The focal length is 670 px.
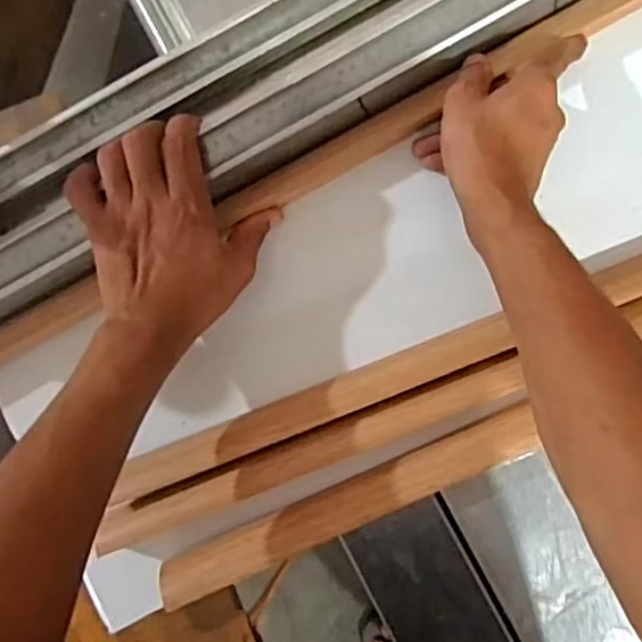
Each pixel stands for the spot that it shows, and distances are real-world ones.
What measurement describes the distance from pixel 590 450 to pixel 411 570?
0.211m

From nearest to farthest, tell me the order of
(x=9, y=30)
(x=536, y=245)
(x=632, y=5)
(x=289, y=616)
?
(x=536, y=245) < (x=632, y=5) < (x=9, y=30) < (x=289, y=616)

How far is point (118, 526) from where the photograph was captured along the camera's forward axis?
476 mm

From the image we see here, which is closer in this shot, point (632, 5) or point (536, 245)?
point (536, 245)

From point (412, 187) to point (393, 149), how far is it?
30 millimetres

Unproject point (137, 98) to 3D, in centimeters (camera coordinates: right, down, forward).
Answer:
(-11.7, -14.3, 43.1)

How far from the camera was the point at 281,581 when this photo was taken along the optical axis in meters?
1.331

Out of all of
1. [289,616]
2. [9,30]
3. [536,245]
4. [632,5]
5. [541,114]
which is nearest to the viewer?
[536,245]

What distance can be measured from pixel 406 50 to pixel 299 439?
26.6cm

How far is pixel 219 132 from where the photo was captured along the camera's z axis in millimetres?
428

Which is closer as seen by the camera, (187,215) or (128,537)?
(187,215)

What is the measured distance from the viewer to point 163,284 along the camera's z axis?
41.9 centimetres

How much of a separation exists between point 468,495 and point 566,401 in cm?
17.1

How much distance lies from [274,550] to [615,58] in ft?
1.350

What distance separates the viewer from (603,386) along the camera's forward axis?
0.992 ft

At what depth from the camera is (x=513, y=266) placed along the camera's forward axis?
0.358 metres

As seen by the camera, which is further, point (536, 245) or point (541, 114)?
point (541, 114)

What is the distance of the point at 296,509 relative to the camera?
461 mm

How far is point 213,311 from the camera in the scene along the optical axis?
43.9 centimetres

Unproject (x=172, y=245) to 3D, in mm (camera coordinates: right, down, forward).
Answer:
(-90, -47, 415)

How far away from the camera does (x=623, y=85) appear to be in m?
0.446

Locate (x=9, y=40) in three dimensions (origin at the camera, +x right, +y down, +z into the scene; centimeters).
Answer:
(-53.6, -48.7, 117.8)

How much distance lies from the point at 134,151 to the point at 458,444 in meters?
0.276
